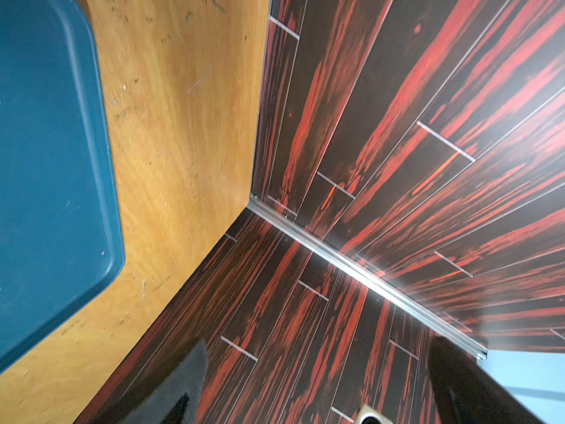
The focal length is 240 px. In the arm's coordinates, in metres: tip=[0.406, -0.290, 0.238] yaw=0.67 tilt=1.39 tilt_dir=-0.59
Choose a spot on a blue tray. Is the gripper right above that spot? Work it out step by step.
Blue tray: at (44, 237)
Going straight down, the gripper lands: left of the image
Error right in the image ~ -0.103 m, after correcting for the viewing angle (in raw pixels, the point is right of the landing spot)
Error up in the image ~ -0.114 m
Image right, in the arm's axes = (cos(yaw), sin(yaw)) = (cos(0.67), sin(0.67)) = (0.784, 0.621)
Image up, in the arm's axes = (-sin(yaw), cos(yaw)) = (-0.621, 0.784)
Move = error right * image right + error up * image up = -0.103 * (0.784, 0.621) + (-0.114) * (-0.621, 0.784) = (-0.010, -0.153) m
Target = tip + move = (0.406, -0.290) + (-0.010, -0.153) = (0.396, -0.443) m
Length of the move = sqrt((-0.010)**2 + (-0.153)**2) = 0.153 m
Lined up (within 0.02 m)? 0.153 >= 0.02, so no
